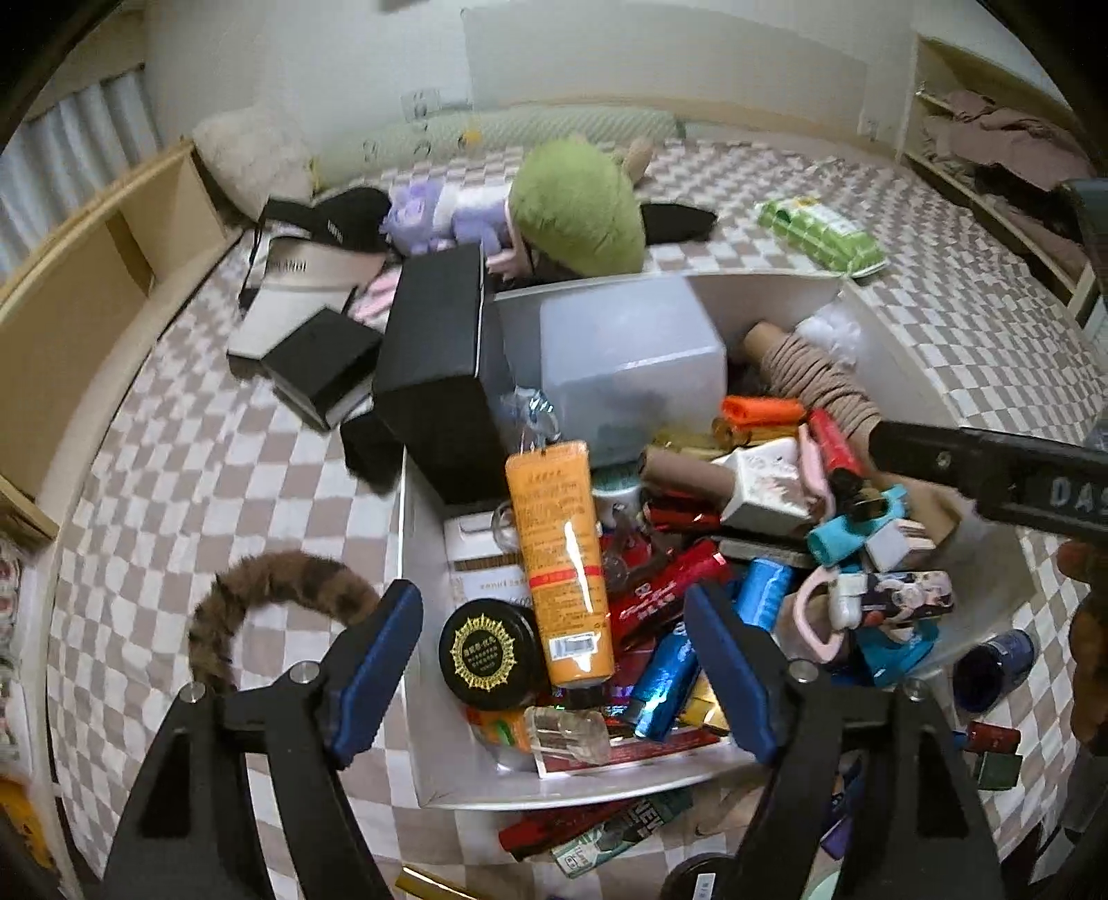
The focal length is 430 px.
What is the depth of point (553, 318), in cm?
23.2
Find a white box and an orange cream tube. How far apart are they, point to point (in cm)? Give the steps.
White box: at (456, 770), depth: about 14.2 cm
Orange cream tube: at (548, 482), depth: about 18.3 cm
Offset in the image plane: about 12.4 cm
Depth offset = 18.3 - 14.2 = 4.1 cm
Distance = sqrt(offset in the image plane^2 + depth offset^2) = sqrt(12.4^2 + 4.1^2) = 13.1 cm
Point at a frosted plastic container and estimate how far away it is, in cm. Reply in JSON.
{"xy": [636, 361], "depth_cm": 19.7}
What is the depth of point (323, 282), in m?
0.40
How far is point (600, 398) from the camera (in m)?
0.21
